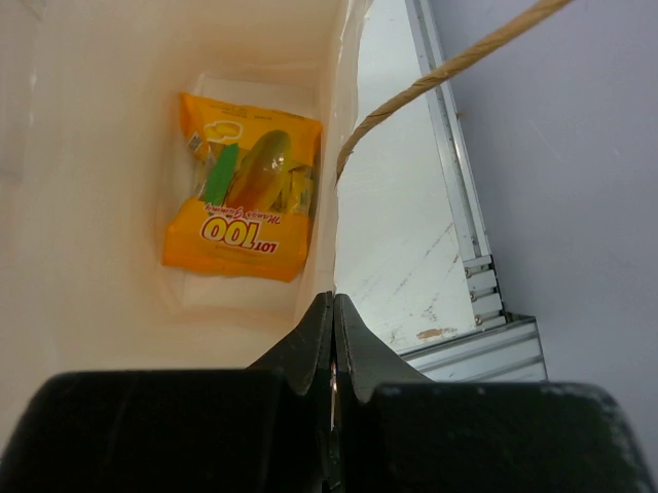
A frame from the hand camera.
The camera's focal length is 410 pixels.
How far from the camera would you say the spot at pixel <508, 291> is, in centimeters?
50.8
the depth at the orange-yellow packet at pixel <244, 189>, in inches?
13.7
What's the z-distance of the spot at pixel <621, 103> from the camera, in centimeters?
32.5
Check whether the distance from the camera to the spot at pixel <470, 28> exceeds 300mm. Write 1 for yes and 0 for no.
1
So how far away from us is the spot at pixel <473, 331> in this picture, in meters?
0.484
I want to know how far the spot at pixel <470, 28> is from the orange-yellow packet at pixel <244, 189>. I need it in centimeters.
33.0
